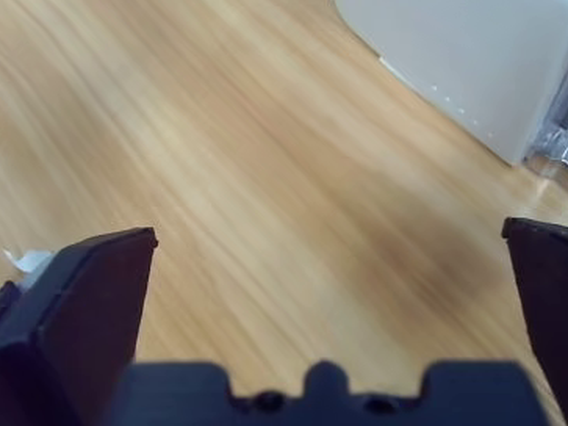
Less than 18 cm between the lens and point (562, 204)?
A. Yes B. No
B

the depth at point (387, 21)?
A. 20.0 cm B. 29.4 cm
B

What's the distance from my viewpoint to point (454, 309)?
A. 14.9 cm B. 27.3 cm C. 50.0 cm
B

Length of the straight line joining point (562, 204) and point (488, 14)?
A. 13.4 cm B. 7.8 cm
A

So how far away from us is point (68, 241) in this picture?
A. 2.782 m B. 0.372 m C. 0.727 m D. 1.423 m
B

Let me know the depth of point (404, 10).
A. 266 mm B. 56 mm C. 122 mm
A

